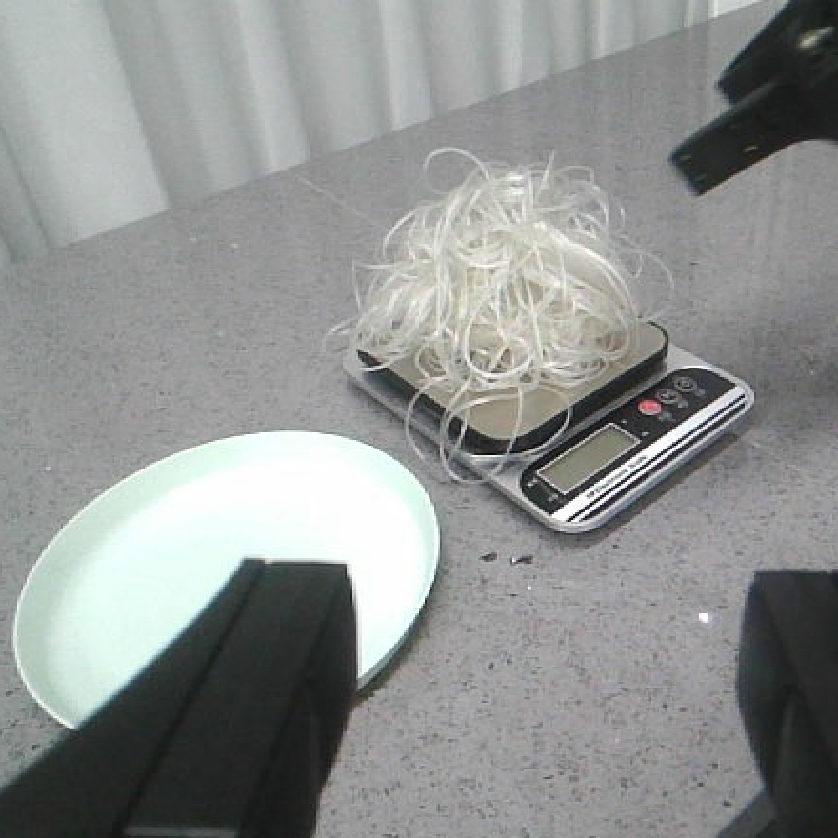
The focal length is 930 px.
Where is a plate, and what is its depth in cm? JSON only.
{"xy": [155, 547], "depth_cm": 45.4}
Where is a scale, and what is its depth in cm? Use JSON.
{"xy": [578, 458], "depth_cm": 46.7}
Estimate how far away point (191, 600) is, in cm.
42.7
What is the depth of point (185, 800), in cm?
7.4
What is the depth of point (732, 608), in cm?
41.6
